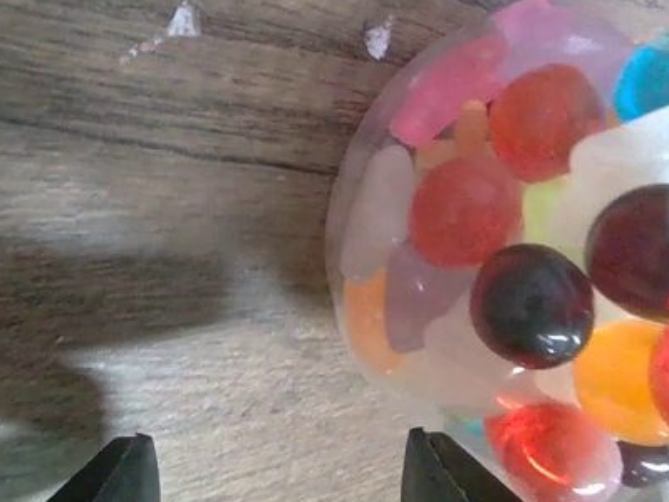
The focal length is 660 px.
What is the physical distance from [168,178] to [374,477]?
99mm

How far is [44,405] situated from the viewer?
8.7 cm

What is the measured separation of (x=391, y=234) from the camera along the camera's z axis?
9.1 centimetres

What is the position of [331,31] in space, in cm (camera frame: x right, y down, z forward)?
(-0.1, -3.1, 9.2)

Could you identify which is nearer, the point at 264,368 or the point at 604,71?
the point at 604,71

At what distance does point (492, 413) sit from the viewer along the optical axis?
8.8cm

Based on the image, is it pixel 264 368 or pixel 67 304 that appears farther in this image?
pixel 264 368

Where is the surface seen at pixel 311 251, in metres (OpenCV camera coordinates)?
(-0.004, 0.000, 0.109)

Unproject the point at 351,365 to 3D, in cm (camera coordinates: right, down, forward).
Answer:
(0.3, 2.2, 13.0)

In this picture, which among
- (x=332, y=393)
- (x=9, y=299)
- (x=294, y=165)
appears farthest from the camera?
(x=332, y=393)

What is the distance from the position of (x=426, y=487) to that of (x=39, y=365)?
0.052m

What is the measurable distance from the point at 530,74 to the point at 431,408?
1.84 inches

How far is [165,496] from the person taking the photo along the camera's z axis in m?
0.110

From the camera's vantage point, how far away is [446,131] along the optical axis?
89mm

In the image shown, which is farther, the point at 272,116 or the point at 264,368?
the point at 264,368

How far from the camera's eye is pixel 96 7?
0.228 feet

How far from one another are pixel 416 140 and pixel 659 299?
0.037m

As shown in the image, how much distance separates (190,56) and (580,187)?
49 mm

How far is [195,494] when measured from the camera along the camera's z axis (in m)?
0.116

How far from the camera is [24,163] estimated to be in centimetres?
7.1

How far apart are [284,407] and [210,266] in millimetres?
38

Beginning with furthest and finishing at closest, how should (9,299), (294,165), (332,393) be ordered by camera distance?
(332,393)
(294,165)
(9,299)

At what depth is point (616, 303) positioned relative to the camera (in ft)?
0.244
